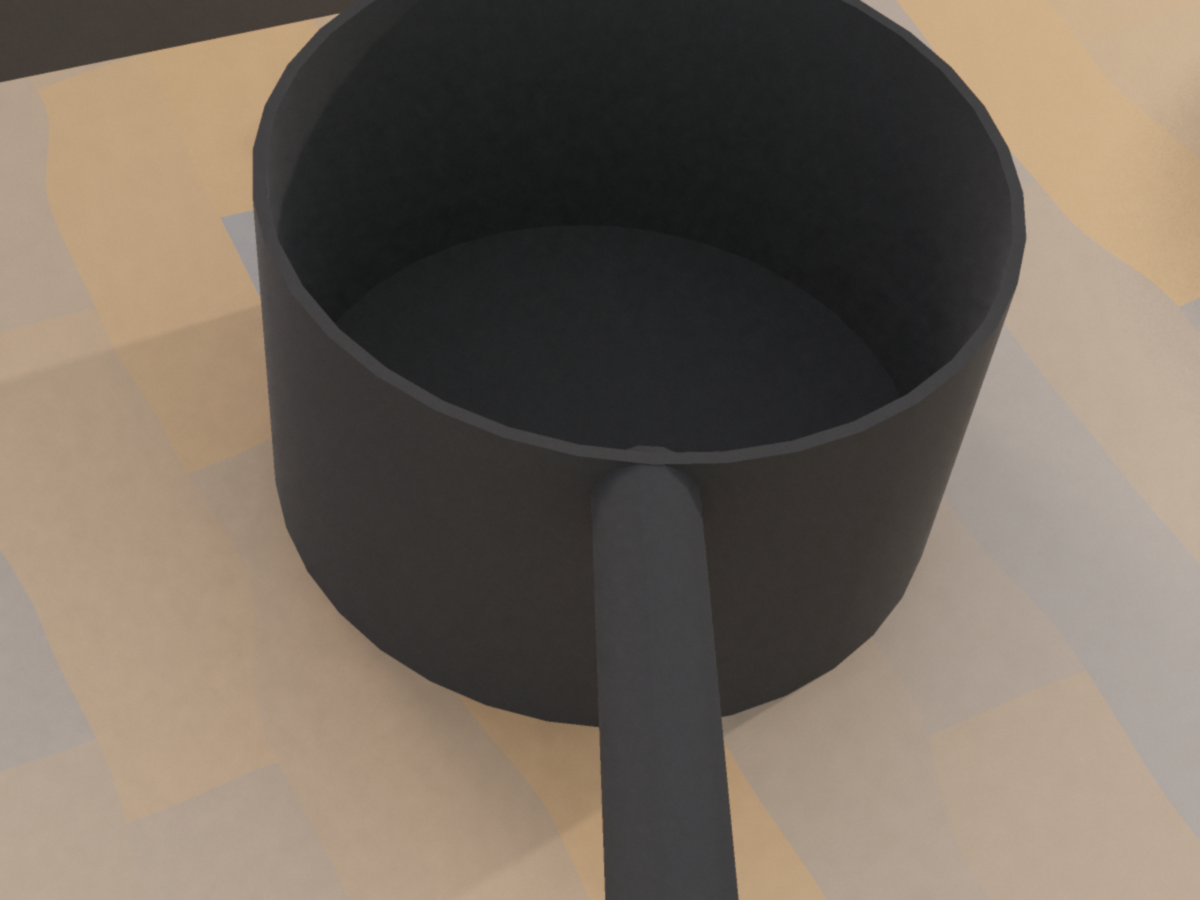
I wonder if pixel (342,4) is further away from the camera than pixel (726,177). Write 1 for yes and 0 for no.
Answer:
1
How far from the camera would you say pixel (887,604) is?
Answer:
531 mm
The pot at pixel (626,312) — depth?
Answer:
595 mm
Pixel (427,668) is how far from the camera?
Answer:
514 mm
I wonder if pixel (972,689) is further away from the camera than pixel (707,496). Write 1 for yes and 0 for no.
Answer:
1
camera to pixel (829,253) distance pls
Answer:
591 mm
